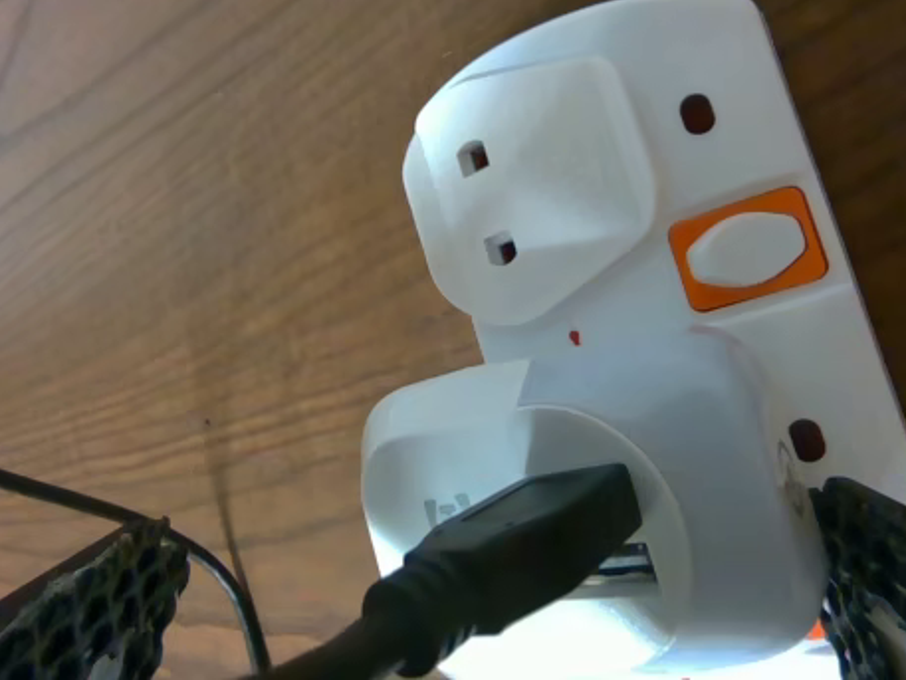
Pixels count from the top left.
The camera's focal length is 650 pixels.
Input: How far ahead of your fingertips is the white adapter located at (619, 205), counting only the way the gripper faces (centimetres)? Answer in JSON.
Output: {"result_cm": 3.4}
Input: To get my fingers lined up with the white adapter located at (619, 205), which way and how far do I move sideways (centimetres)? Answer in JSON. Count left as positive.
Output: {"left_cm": -2.6}
